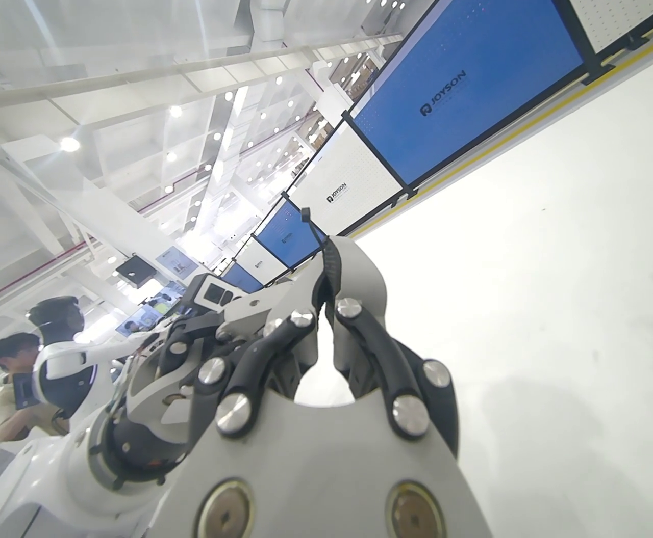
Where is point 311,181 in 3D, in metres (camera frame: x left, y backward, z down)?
(0.226, -2.801, -0.928)

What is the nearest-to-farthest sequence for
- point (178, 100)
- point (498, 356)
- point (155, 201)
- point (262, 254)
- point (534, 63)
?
point (498, 356) < point (534, 63) < point (262, 254) < point (178, 100) < point (155, 201)

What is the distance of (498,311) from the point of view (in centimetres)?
21.6

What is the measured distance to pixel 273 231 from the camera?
340.5cm

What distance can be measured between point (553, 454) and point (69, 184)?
22.173 ft

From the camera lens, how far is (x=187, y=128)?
235.11 inches

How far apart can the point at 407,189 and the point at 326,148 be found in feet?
3.228

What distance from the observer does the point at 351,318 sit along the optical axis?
8.8 centimetres

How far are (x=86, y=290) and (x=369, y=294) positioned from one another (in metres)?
9.371

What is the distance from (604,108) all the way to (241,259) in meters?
4.162

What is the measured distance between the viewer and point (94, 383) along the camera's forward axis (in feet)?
3.844

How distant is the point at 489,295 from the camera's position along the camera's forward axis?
235 mm

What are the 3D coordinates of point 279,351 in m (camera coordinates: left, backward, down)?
(0.017, -0.079, 0.033)

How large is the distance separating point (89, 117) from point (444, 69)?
6120mm

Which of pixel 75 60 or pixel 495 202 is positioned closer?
pixel 495 202

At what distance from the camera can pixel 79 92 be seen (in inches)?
167.06

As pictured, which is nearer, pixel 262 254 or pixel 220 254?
pixel 262 254

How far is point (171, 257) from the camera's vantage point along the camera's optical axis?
14.749 ft

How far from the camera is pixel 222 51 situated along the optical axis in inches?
225.69

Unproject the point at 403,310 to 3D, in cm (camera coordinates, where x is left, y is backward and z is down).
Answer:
(-10.0, -31.7, 7.2)

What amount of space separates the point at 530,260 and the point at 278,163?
7881 millimetres

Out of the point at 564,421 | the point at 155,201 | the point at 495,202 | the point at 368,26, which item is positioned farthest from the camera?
the point at 368,26
